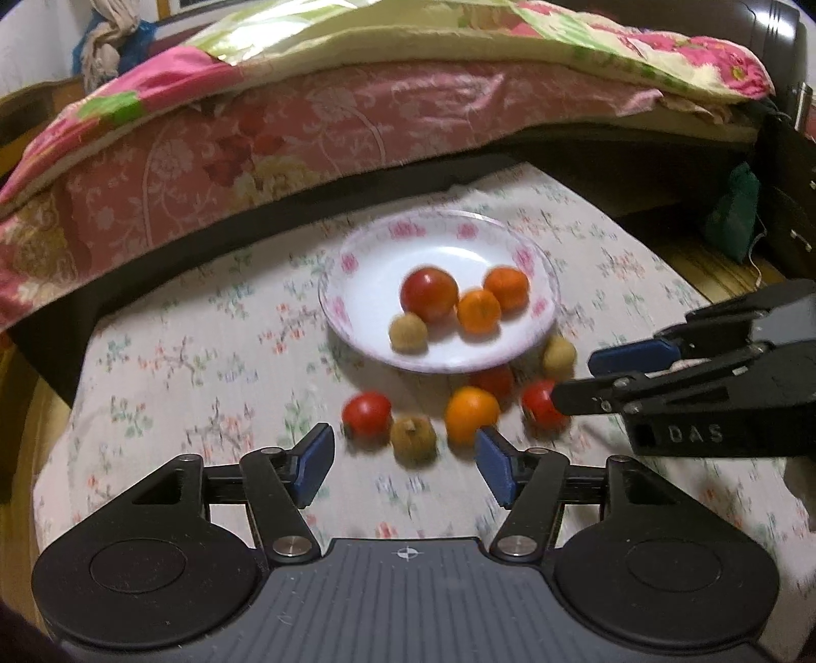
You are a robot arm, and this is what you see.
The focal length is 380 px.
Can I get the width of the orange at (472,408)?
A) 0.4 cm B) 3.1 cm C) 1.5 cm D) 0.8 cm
B
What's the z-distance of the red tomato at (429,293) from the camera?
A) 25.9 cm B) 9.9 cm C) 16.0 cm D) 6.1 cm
A
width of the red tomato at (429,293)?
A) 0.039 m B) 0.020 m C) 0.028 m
A
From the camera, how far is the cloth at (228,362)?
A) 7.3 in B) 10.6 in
B
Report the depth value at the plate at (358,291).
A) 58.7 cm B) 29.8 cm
B
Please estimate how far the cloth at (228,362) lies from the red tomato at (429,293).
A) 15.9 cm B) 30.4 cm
A
